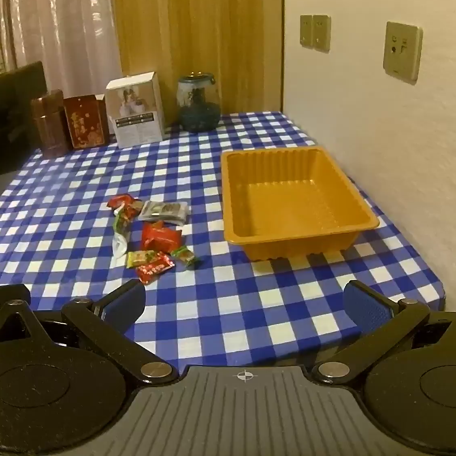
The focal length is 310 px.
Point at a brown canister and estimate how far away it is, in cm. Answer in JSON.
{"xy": [48, 115], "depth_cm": 72.3}
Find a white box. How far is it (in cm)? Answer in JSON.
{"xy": [134, 104], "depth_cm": 74.7}
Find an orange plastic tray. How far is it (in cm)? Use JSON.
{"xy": [289, 202], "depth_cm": 56.1}
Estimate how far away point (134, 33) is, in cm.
74.9
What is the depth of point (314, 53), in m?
0.68
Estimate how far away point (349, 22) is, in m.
0.50
